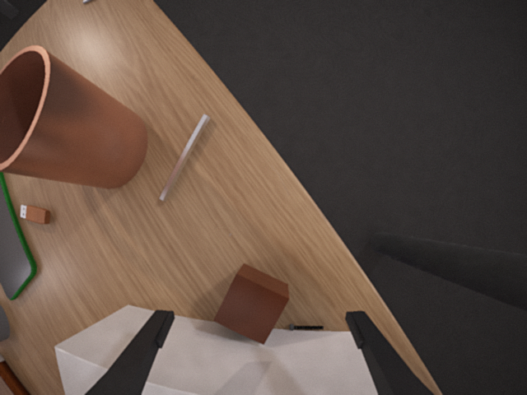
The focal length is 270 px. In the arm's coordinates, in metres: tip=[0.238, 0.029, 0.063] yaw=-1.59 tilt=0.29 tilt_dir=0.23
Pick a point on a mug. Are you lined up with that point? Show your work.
Mug: at (65, 125)
Going straight down, the gripper lands at: (265, 291)
Offset right in the image ≈ -0.095 m
Offset up in the image ≈ 0.083 m
Image right, in the arm's axes = (cos(yaw), sin(yaw)) = (cos(-1.59), sin(-1.59)) = (-0.019, -1.000)
Image up, in the arm's axes = (-sin(yaw), cos(yaw)) = (1.000, -0.019)
Move = offset right * image right + offset up * image up = -0.095 * (-0.019, -1.000) + 0.083 * (1.000, -0.019) = (0.085, 0.093) m
Target = tip + move = (0.238, 0.029) + (0.085, 0.093) = (0.323, 0.122) m
Length of the move = sqrt(0.085^2 + 0.093^2) = 0.126 m
Lined up (within 0.02 m)? 0.126 >= 0.02, so no
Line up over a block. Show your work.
Block: at (253, 304)
Going straight down, the gripper lands at: (265, 291)
Offset right in the image ≈ -0.007 m
Offset up in the image ≈ -0.009 m
Image right, in the arm's axes = (cos(yaw), sin(yaw)) = (cos(-1.59), sin(-1.59)) = (-0.019, -1.000)
Image up, in the arm's axes = (-sin(yaw), cos(yaw)) = (1.000, -0.019)
Move = offset right * image right + offset up * image up = -0.007 * (-0.019, -1.000) + (-0.009) * (1.000, -0.019) = (-0.009, 0.007) m
Target = tip + move = (0.238, 0.029) + (-0.009, 0.007) = (0.229, 0.036) m
Length of the move = sqrt((-0.009)^2 + 0.007^2) = 0.011 m
Lined up already (within 0.02 m)? 0.011 < 0.02, so yes
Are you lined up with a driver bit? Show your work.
Driver bit: at (184, 157)
Going straight down, the gripper lands at: (265, 291)
Offset right in the image ≈ -0.060 m
Offset up in the image ≈ 0.082 m
Image right, in the arm's axes = (cos(yaw), sin(yaw)) = (cos(-1.59), sin(-1.59)) = (-0.019, -1.000)
Image up, in the arm's axes = (-sin(yaw), cos(yaw)) = (1.000, -0.019)
Move = offset right * image right + offset up * image up = -0.060 * (-0.019, -1.000) + 0.082 * (1.000, -0.019) = (0.083, 0.058) m
Target = tip + move = (0.238, 0.029) + (0.083, 0.058) = (0.321, 0.087) m
Length of the move = sqrt(0.083^2 + 0.058^2) = 0.101 m
Lined up (within 0.02 m)? 0.101 >= 0.02, so no
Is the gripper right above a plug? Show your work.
Plug: at (35, 214)
Going straight down, the gripper lands at: (265, 291)
Offset right in the image ≈ -0.212 m
Offset up in the image ≈ 0.037 m
Image right, in the arm's axes = (cos(yaw), sin(yaw)) = (cos(-1.59), sin(-1.59)) = (-0.019, -1.000)
Image up, in the arm's axes = (-sin(yaw), cos(yaw)) = (1.000, -0.019)
Move = offset right * image right + offset up * image up = -0.212 * (-0.019, -1.000) + 0.037 * (1.000, -0.019) = (0.041, 0.211) m
Target = tip + move = (0.238, 0.029) + (0.041, 0.211) = (0.279, 0.240) m
Length of the move = sqrt(0.041^2 + 0.211^2) = 0.215 m
Lined up (within 0.02 m)? 0.215 >= 0.02, so no
